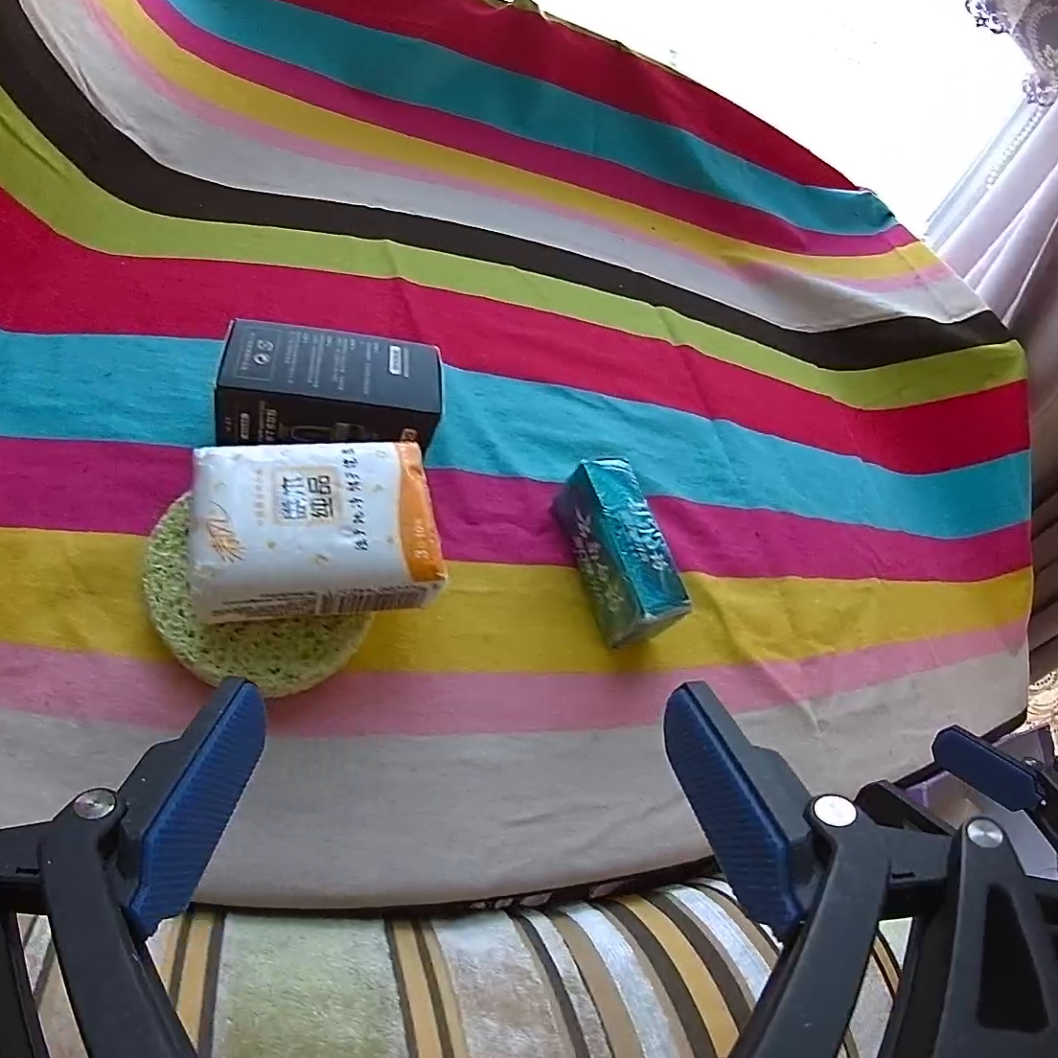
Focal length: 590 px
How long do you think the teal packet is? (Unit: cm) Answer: about 7.3 cm
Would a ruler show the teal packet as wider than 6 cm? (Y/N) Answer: N
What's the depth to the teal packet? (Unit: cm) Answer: about 21.2 cm
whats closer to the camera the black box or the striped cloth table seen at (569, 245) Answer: the black box
